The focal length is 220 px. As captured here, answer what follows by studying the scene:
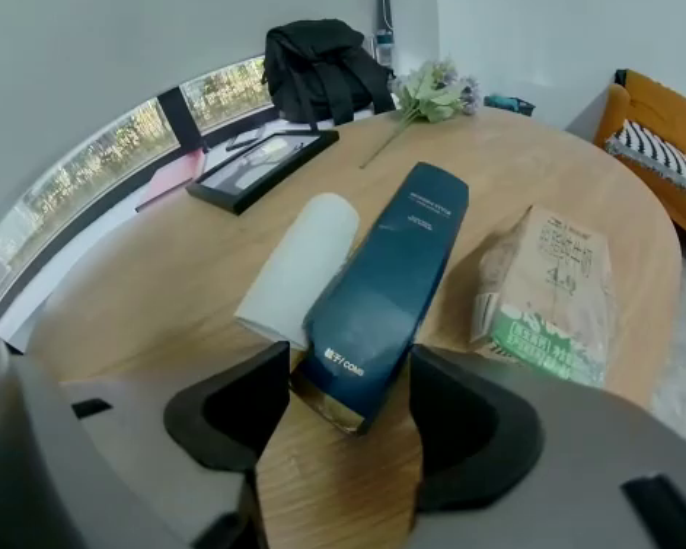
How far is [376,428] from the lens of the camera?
0.10 meters

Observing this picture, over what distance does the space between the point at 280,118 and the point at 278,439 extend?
0.81 meters

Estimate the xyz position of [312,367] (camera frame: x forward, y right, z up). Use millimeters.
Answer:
(92, -13, -40)

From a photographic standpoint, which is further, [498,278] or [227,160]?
[227,160]

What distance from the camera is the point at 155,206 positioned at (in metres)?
0.29

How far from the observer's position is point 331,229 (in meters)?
0.14

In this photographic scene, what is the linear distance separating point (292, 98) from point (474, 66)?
900 millimetres

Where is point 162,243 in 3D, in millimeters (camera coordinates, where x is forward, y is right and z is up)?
(216, -211, 30)

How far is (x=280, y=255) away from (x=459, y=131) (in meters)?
0.32

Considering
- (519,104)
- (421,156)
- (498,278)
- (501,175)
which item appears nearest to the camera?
(498,278)

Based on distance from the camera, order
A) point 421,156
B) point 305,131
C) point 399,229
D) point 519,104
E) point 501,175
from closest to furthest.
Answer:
point 399,229, point 501,175, point 421,156, point 305,131, point 519,104

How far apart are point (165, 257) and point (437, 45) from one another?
103.3cm

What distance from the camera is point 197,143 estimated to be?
557 millimetres

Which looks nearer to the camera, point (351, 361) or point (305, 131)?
point (351, 361)

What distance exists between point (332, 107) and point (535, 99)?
150.5 centimetres

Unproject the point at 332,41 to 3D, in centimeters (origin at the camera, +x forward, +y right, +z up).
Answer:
(44.2, -3.9, 68.3)

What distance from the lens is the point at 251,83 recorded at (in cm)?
58.7

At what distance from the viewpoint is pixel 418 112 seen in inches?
11.08

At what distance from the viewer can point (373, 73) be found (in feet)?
1.66

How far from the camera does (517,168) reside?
18.8cm

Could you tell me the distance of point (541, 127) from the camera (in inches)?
9.67

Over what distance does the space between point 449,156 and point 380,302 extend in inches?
8.72

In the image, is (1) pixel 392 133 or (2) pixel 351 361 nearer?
(2) pixel 351 361
